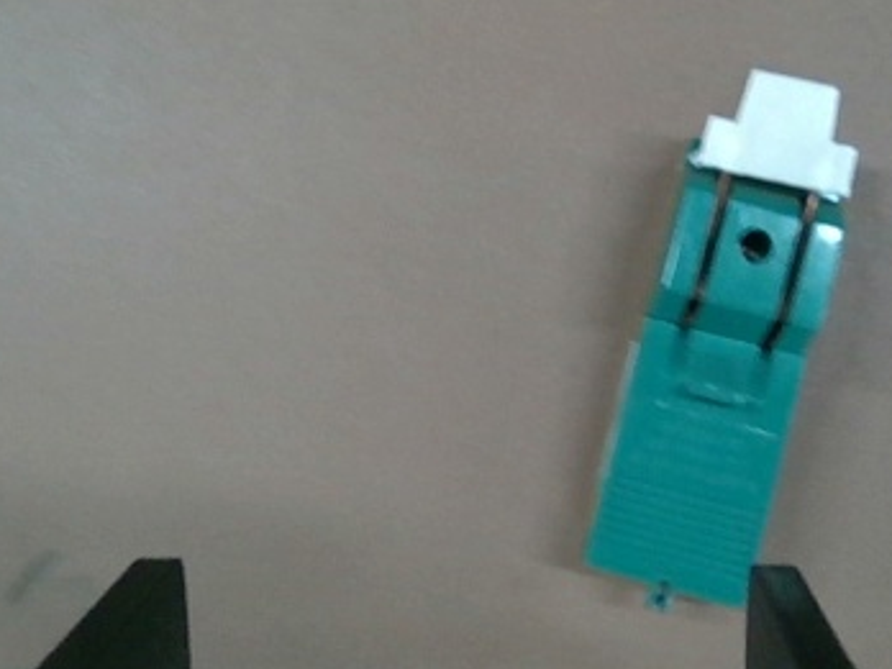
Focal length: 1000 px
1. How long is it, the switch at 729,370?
about 14.1 centimeters
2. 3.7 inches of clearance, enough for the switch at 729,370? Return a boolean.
true
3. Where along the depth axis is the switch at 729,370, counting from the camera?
about 25.8 centimeters
